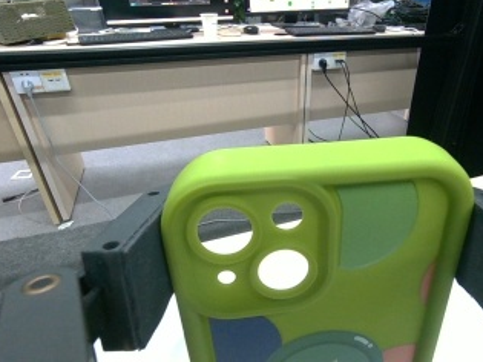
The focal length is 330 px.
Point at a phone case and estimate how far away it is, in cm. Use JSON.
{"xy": [324, 289], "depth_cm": 8.7}
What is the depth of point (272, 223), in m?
0.082
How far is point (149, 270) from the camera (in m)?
0.076
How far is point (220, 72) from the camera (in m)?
1.494
